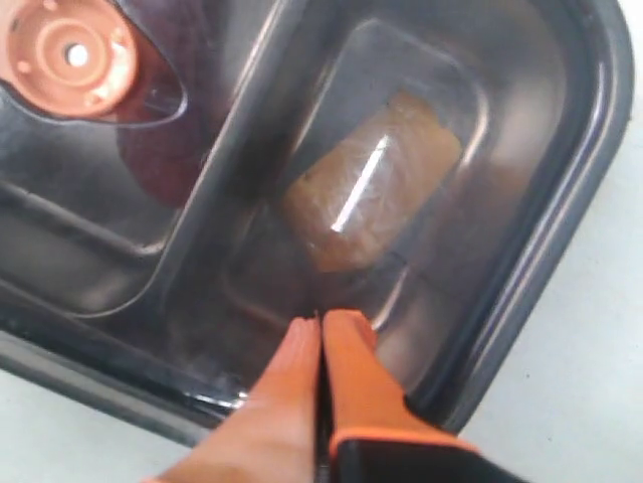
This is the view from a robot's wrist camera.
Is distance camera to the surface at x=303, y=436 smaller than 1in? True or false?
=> false
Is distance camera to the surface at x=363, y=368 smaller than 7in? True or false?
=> true
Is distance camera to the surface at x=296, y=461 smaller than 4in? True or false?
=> true
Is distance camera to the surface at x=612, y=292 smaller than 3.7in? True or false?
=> false
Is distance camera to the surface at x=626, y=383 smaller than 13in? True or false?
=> true
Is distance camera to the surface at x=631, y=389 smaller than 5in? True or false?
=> false
